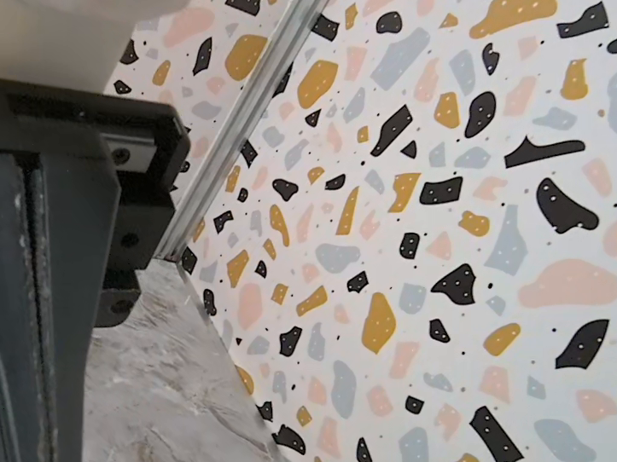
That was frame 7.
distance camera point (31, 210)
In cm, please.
11.6cm
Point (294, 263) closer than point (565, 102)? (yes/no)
No
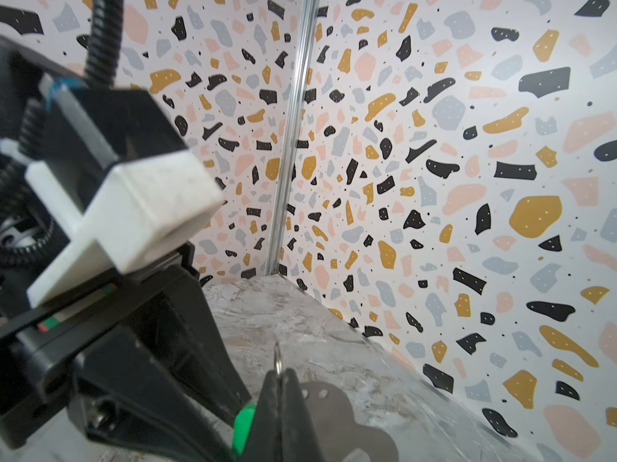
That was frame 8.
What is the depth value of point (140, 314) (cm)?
11.9cm
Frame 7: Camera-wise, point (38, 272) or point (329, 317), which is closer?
Point (38, 272)
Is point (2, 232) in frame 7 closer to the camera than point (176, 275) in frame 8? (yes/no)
Yes
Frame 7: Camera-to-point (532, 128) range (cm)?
64.6cm
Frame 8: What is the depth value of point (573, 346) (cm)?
43.0cm
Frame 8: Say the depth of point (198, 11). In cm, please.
57.4cm
